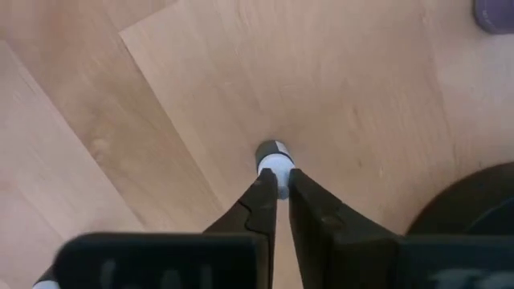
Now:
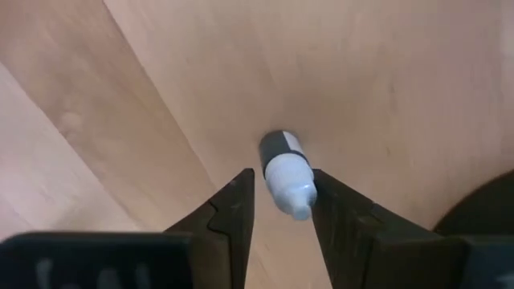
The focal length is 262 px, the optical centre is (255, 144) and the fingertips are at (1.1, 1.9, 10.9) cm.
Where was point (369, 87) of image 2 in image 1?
[338, 110]
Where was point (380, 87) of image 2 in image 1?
[346, 110]
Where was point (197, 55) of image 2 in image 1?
[201, 91]
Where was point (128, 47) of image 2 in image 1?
[148, 86]
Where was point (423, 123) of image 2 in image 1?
[385, 138]
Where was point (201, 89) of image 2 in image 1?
[204, 116]
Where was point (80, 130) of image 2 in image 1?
[107, 152]
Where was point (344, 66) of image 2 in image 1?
[317, 94]
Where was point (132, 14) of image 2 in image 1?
[151, 62]
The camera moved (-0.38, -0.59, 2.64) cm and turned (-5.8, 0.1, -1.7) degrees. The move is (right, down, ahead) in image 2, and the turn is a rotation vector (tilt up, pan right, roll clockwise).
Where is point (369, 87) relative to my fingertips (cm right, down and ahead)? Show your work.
Same point in image 1: (338, 110)
Lens distortion: small
Without the rotation = (338, 110) rotated by (5.8, -0.1, 1.7) degrees = (340, 85)
Disparity in x = 340 − 369 = -29 px
Pixels from centre = 340 − 255 = 85 px
Depth = (focal length × move right − pixels from centre × move ahead) ÷ disparity = (262 × (-0.38) − 85 × 2.64) ÷ (-29) = (-99.56 − 224.4) ÷ (-29) = -323.96 ÷ (-29) = 11.2 cm
Right of the camera = (x − centre x) × depth ÷ focal length = (369 − 255) × 11.2 ÷ 262 = 4.9 cm
Down from the camera = (y − centre y) × depth ÷ focal length = (87 − 144) × 11.2 ÷ 262 = -2.4 cm
From the fingertips = (right, down, depth) − fingertips = (4.9, -2.4, 11.2) − (1.1, 1.9, 10.9) = (3.8, -4.3, 0.3) cm
Between the fingers? no
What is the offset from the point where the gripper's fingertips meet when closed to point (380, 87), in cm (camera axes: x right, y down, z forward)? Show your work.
Same point in image 1: (346, 110)
Lens distortion: small
Without the rotation = (346, 110) rotated by (5.8, -0.1, 1.7) degrees = (349, 85)
Disparity in x = 349 − 380 = -31 px
Pixels from centre = 349 − 255 = 94 px
Depth = (focal length × move right − pixels from centre × move ahead) ÷ disparity = (262 × (-0.38) − 94 × 2.64) ÷ (-31) = (-99.56 − 248.16) ÷ (-31) = -347.72 ÷ (-31) = 11.2 cm
Right of the camera = (x − centre x) × depth ÷ focal length = (380 − 255) × 11.2 ÷ 262 = 5.3 cm
Down from the camera = (y − centre y) × depth ÷ focal length = (87 − 144) × 11.2 ÷ 262 = -2.4 cm
From the fingertips = (right, down, depth) − fingertips = (5.3, -2.4, 11.2) − (1.1, 1.9, 10.9) = (4.2, -4.3, 0.3) cm
Between the fingers? no
